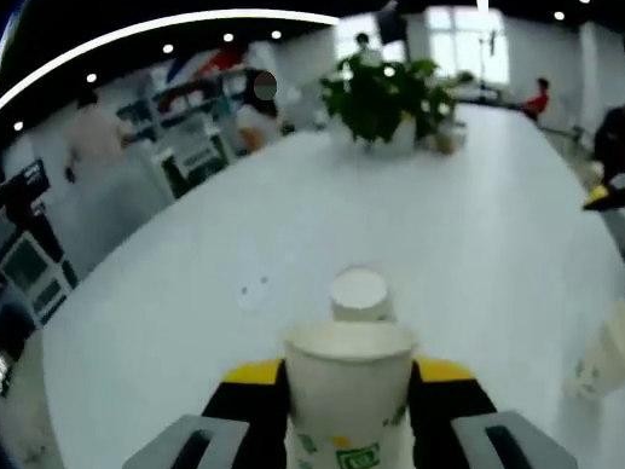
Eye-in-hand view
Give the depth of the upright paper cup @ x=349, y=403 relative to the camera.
~7.0 centimeters
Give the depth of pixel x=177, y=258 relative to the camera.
~49.7 centimeters
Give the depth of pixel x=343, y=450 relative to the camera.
~7.0 centimeters
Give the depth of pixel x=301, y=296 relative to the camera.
~33.5 centimeters
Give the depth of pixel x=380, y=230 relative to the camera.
~41.8 centimeters
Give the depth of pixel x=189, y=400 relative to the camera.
~23.0 centimeters
